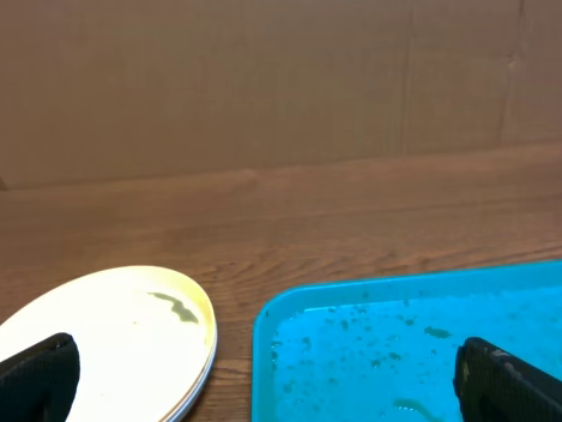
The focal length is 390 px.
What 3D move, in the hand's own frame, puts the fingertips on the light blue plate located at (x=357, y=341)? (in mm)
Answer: right by 70, down by 146, forward by 157
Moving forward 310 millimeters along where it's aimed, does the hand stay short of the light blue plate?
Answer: no
